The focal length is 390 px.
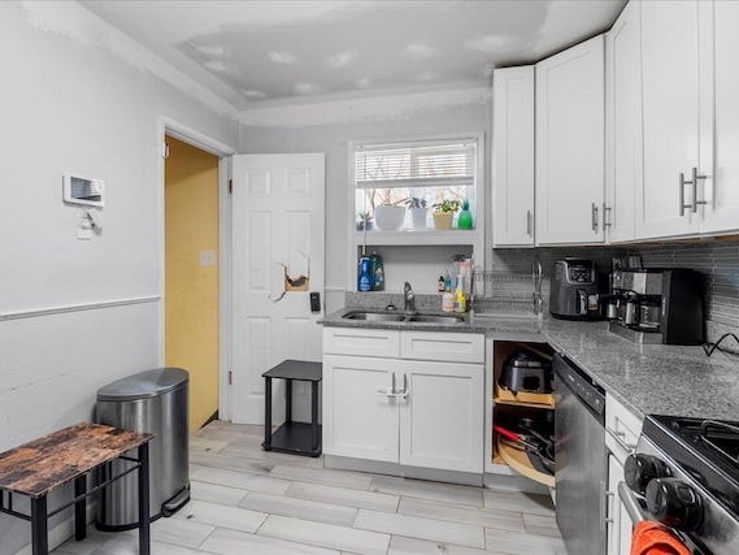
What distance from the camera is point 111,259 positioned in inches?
79.0

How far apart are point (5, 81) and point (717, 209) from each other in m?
2.52

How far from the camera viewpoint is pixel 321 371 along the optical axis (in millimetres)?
2706

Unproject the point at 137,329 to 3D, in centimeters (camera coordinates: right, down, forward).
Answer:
(-128, 29, 216)

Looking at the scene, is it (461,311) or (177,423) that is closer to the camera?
(177,423)

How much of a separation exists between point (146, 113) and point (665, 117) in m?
2.49

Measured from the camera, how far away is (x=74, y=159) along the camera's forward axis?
1.81 m

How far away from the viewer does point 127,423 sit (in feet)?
5.95

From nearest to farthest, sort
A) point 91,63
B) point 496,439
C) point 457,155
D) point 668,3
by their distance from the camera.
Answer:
point 668,3
point 91,63
point 496,439
point 457,155

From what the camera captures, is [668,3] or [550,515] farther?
[550,515]

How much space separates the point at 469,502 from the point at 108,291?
2.17 meters

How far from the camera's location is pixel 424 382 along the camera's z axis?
2.25 metres

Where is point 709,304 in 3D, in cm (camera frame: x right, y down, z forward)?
(146, 12, 171)

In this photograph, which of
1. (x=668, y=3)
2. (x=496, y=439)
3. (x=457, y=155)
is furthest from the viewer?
(x=457, y=155)

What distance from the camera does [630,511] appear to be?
0.87 meters

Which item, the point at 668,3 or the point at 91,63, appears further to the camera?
the point at 91,63

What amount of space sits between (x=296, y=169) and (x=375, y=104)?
75 centimetres

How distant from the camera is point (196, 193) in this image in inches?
124

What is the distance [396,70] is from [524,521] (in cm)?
263

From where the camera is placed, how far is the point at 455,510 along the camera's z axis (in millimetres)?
2036

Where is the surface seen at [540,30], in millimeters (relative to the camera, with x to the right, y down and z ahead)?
(881, -1270, 2045)

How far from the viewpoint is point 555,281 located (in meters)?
2.36

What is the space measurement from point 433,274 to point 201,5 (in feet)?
6.69
